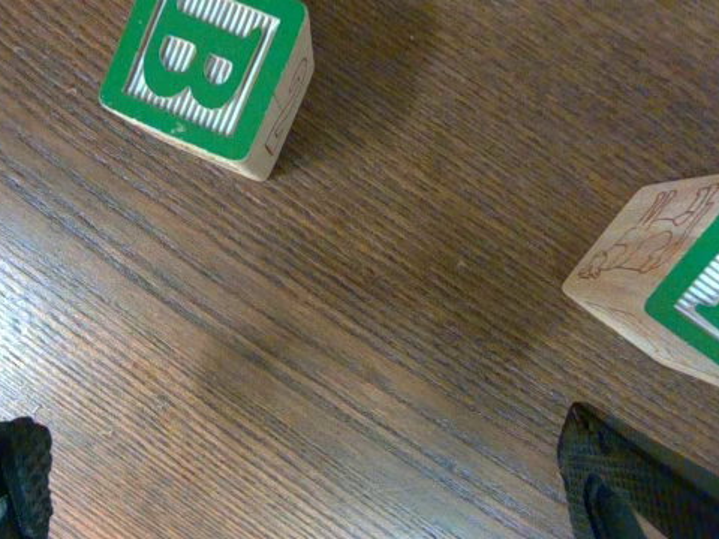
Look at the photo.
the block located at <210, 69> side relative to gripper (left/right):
Left
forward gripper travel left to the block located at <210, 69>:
22 mm
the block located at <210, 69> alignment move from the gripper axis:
Left by 13 mm; up by 66 mm
